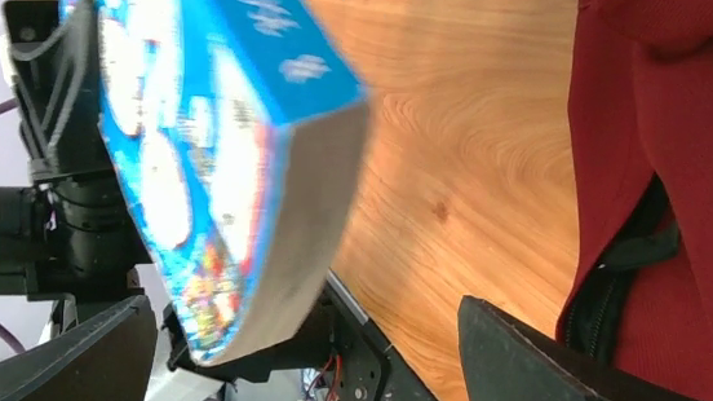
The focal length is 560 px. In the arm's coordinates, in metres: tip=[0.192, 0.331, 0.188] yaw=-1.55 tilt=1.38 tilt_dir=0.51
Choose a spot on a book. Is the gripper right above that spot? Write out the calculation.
Book: pixel (233, 123)
Where the gripper would land: (608, 317)
Error right in the image ≈ 0.016 m, after correcting for the viewing angle (in raw pixels, the point is left of the landing spot)
Error up in the image ≈ 0.046 m
Image right, in the arm's axes = (cos(yaw), sin(yaw)) = (cos(-1.55), sin(-1.55)) = (0.021, -1.000)
Image up, in the arm's axes = (-sin(yaw), cos(yaw)) = (1.000, 0.021)
Move = error right × image right + error up × image up = 0.016 × (0.021, -1.000) + 0.046 × (1.000, 0.021) = (0.046, -0.015) m
New position = tip + move = (0.192, 0.331) + (0.046, -0.015) = (0.238, 0.316) m
Distance to move = √(0.046² + (-0.015)²) = 0.048 m
Lined up (within 0.02 m)? 0.048 ≥ 0.02, so no
